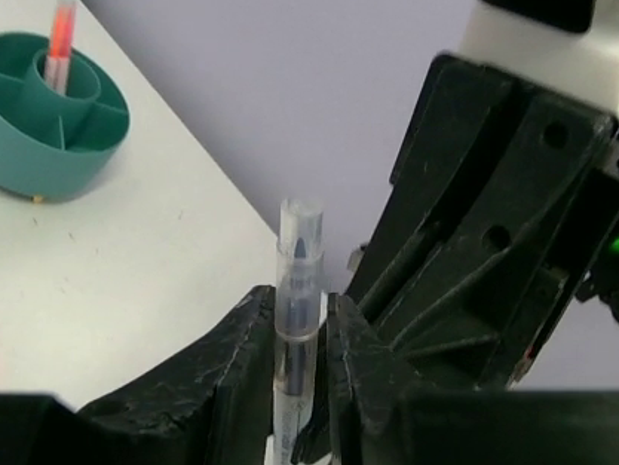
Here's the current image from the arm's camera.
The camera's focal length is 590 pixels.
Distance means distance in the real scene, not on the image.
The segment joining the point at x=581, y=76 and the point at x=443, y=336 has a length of 8.9 cm.
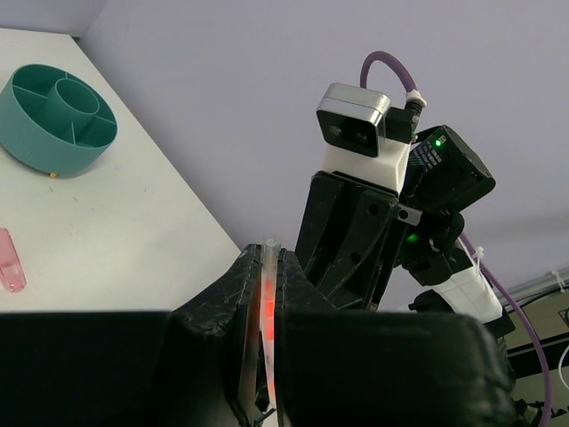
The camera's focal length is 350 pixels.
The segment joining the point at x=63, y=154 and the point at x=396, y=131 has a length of 47.5 cm.
